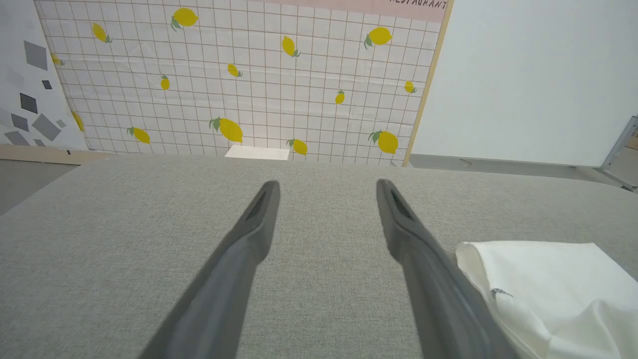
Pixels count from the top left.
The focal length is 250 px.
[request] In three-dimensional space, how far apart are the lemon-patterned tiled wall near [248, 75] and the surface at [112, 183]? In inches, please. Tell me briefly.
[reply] Looks like 23.0 inches.
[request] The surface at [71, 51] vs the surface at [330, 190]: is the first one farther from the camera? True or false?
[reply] true
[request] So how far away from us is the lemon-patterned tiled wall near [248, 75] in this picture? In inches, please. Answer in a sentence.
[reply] It's 32.1 inches away.
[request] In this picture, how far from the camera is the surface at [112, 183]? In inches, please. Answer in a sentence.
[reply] The camera is 13.6 inches from the surface at [112, 183].
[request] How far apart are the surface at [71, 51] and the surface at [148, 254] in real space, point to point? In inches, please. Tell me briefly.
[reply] Around 37.4 inches, point to point.
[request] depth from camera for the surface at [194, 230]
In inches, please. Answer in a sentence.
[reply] That's 10.6 inches.
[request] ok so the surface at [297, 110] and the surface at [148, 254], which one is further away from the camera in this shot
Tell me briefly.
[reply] The surface at [297, 110], by depth.
